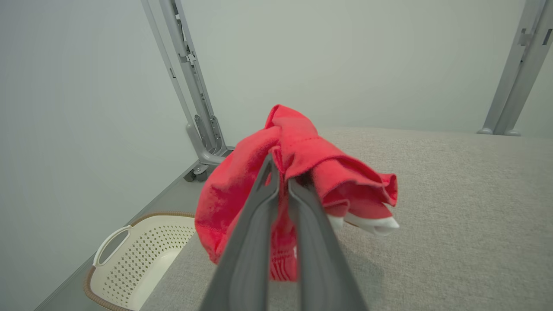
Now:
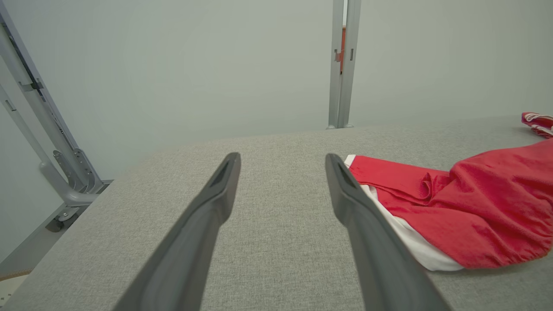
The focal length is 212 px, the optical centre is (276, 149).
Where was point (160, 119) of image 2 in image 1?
[285, 97]
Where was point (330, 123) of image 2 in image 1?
[485, 125]
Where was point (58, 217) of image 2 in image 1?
[193, 171]
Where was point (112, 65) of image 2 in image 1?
[254, 42]
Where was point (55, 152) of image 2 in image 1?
[196, 116]
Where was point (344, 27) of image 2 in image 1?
[543, 1]
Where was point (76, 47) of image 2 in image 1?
[227, 24]
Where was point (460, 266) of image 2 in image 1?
out of view
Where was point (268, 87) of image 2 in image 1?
[414, 72]
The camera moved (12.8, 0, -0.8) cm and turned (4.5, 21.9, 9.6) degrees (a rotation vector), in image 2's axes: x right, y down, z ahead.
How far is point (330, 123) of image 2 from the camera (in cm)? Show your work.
Same point in image 1: (485, 125)
Lens distortion: too large to triangulate
Depth ≈ 78.6 cm
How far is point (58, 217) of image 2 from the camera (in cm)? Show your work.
Same point in image 1: (193, 171)
Lens distortion: too large to triangulate
Depth ≈ 74.2 cm
